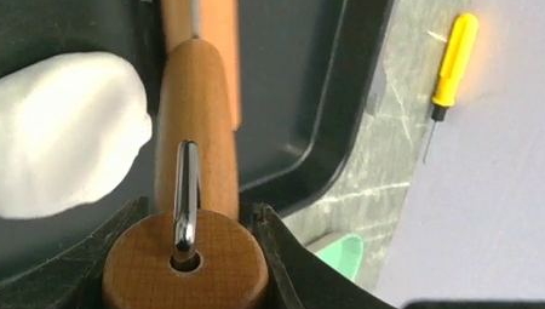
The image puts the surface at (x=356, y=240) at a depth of forty-eight centimetres.
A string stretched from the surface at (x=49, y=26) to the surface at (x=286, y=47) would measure fifteen centimetres.
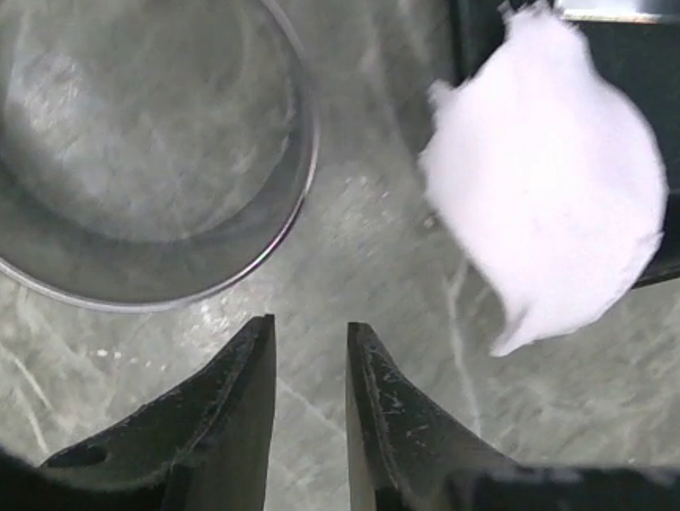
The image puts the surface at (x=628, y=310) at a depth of twenty-two centimetres.
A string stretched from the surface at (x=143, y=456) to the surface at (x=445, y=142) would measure eleven centimetres.
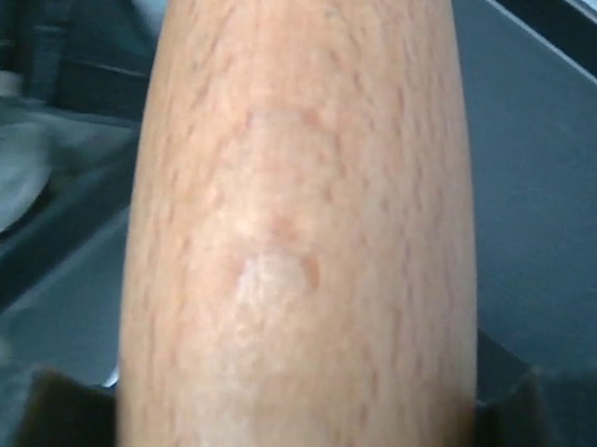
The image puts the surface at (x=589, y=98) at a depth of twenty-seven centimetres.
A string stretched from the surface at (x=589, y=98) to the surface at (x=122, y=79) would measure twenty-two centimetres.
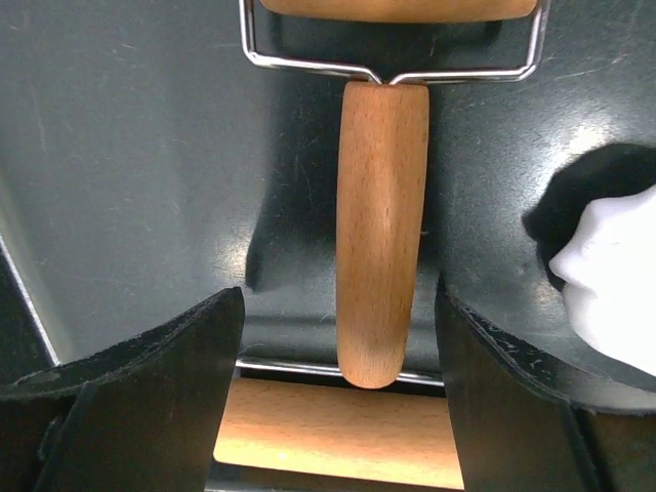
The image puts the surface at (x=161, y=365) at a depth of nine centimetres.
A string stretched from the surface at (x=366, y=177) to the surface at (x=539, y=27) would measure six centimetres.
